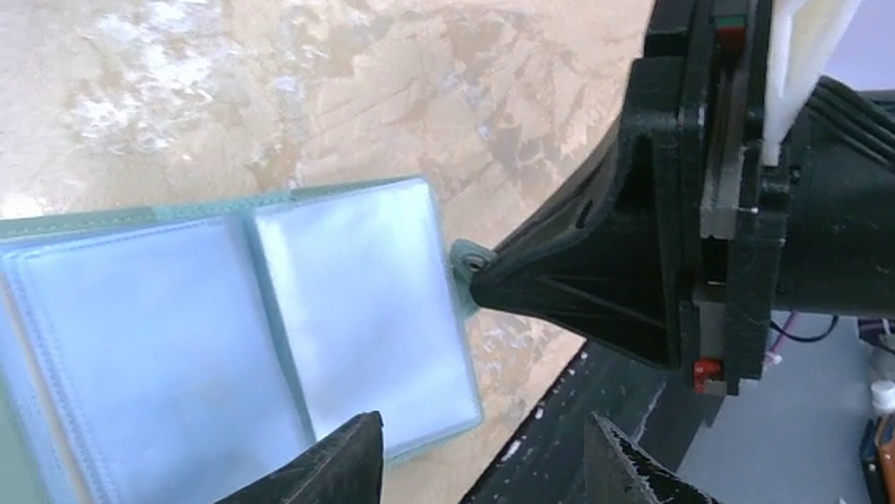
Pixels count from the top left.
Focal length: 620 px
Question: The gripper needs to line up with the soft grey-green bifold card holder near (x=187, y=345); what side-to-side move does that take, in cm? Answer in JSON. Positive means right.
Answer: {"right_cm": -8.5}

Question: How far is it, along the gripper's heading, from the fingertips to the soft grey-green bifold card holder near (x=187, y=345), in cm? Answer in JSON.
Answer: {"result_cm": 3.2}

